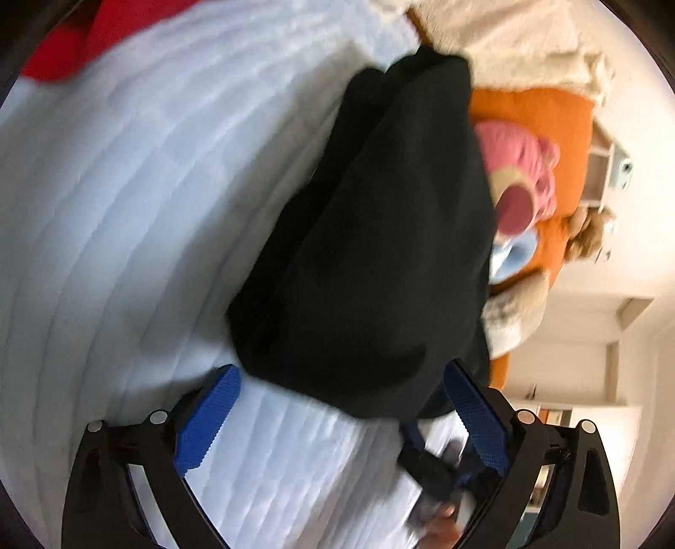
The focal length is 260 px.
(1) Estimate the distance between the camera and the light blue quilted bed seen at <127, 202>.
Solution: 5.3 cm
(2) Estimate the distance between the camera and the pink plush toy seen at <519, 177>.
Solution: 39.0 cm
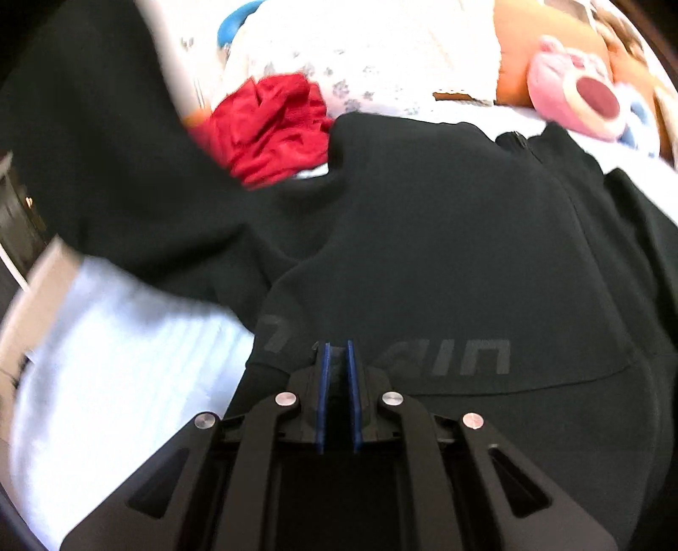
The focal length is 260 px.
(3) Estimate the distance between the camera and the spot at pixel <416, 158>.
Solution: 17.1 cm
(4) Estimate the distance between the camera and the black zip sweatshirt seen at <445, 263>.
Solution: 13.8 cm
